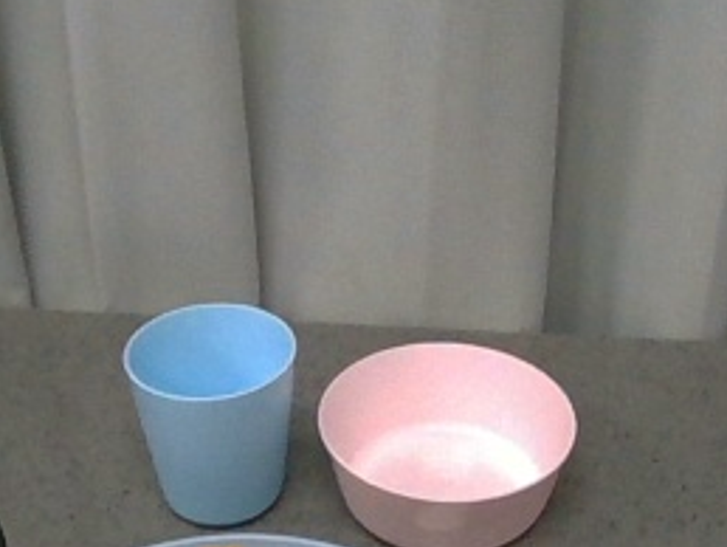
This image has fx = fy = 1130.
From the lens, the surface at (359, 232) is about 0.657 meters away.
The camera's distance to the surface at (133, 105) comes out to 0.608 meters.
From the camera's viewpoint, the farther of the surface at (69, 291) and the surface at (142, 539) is the surface at (69, 291).
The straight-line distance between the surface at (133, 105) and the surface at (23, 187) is 0.108 meters.
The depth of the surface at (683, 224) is 0.642 meters.
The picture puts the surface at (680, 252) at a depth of 0.652 meters.
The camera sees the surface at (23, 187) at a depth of 0.671 meters.
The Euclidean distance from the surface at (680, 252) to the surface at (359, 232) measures 0.187 meters.
